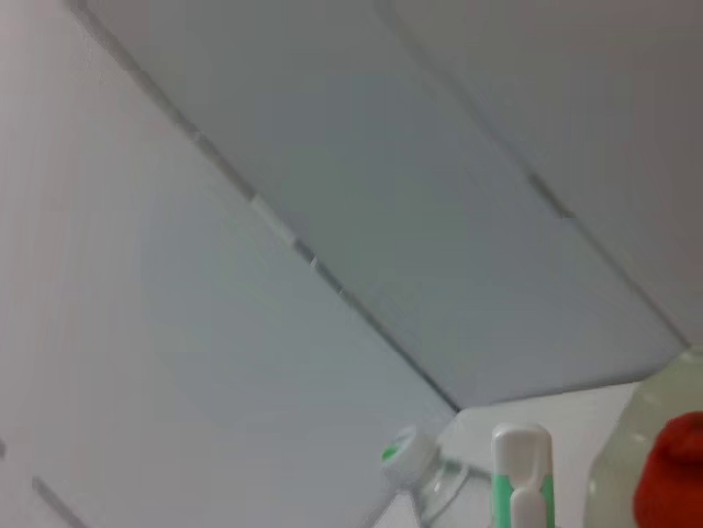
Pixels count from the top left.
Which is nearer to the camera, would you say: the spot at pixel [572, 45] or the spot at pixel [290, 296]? the spot at pixel [572, 45]
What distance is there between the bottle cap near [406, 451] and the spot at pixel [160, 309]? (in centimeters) roughly 52.6 centimetres
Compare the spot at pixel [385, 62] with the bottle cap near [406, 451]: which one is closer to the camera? the bottle cap near [406, 451]
